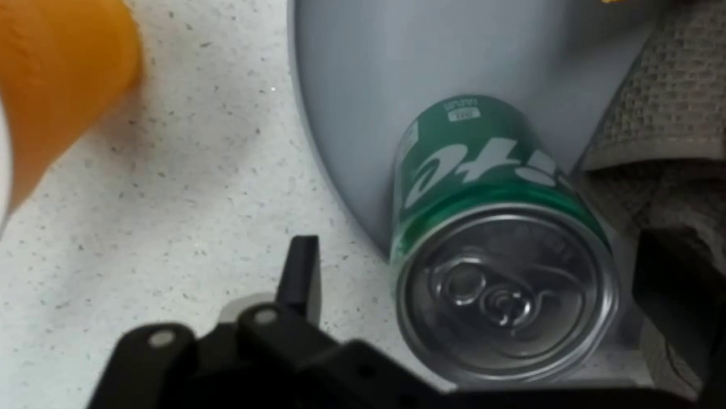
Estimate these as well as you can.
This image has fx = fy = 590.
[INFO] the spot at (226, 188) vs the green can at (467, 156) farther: the spot at (226, 188)
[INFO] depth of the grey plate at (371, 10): 21cm
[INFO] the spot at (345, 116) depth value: 23cm
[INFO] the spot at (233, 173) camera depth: 25cm
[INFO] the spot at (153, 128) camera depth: 24cm
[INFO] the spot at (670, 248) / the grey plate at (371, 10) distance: 13cm
